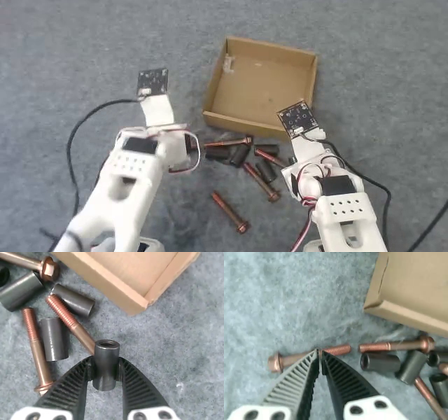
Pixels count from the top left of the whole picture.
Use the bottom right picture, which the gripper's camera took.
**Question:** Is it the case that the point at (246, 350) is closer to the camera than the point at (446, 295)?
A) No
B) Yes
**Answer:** B)

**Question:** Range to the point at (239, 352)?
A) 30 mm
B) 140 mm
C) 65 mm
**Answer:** B)

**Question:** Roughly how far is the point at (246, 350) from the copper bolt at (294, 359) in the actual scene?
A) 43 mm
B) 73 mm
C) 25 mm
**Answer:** A)

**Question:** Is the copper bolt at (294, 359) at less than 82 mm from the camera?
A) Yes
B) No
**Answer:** B)

